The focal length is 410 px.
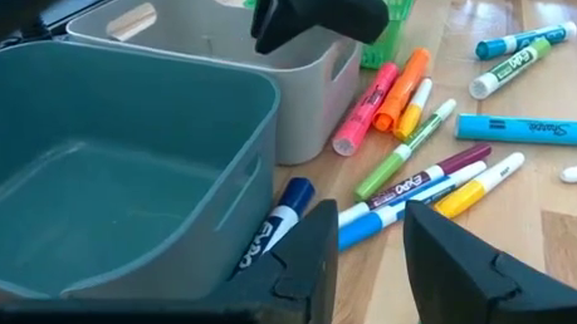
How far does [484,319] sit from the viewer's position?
6.0 centimetres

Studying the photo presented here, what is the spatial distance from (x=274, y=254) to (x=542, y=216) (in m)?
0.224

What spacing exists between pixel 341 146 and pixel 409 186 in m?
0.059

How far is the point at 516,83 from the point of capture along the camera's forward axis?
345 mm

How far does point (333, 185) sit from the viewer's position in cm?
27.0

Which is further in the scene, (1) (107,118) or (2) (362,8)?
(1) (107,118)

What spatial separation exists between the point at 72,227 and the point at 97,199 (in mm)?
25

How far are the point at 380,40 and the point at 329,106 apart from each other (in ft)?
0.416

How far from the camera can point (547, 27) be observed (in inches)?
15.38

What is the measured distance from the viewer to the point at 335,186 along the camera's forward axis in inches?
10.63

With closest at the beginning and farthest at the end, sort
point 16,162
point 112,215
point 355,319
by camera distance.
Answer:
point 355,319 < point 112,215 < point 16,162

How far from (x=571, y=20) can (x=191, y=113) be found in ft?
1.474

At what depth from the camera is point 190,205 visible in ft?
0.870

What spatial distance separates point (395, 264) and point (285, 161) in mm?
105

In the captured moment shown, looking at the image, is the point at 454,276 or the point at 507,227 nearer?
the point at 454,276

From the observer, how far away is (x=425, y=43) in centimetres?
41.8

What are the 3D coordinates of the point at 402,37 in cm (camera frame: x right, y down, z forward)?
(12.6, -13.8, 43.2)

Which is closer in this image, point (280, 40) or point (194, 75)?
point (194, 75)

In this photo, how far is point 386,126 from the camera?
299 mm

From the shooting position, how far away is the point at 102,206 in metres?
0.272

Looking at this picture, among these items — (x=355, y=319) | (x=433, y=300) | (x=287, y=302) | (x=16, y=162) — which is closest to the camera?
(x=287, y=302)

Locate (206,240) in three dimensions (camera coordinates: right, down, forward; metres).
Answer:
(-0.033, 0.032, 0.172)

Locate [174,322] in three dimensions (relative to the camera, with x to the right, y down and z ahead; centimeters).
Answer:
(-1.0, 1.4, 3.7)
